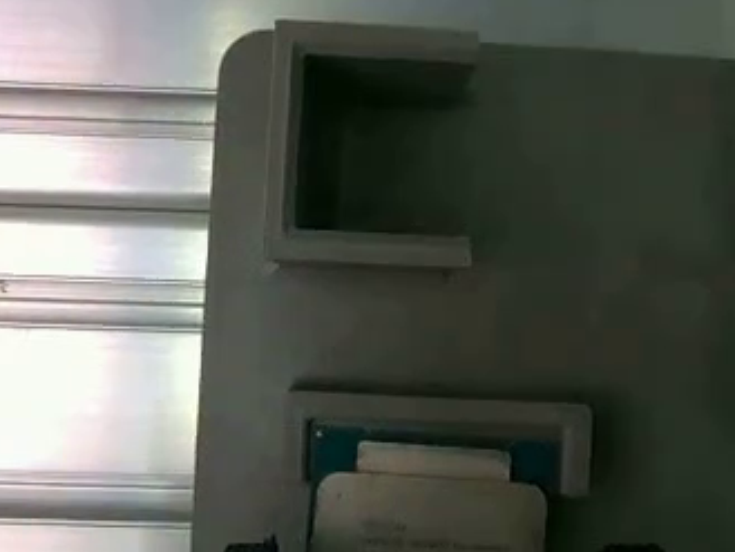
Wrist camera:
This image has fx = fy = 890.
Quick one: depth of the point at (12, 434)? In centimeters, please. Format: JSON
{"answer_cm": 18.3}

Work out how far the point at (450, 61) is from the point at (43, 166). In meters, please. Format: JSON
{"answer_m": 0.091}

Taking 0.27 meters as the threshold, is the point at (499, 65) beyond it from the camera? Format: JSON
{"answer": false}

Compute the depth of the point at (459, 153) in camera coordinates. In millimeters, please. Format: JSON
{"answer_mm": 178}

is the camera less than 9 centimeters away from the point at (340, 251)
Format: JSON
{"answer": false}

